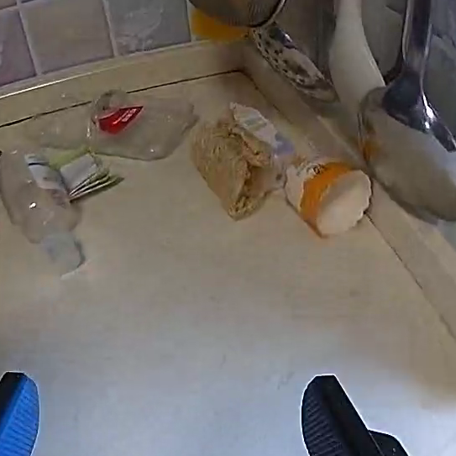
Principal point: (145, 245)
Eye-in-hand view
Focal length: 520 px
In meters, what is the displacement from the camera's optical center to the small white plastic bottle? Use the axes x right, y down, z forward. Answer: (-0.111, -0.056, 0.438)
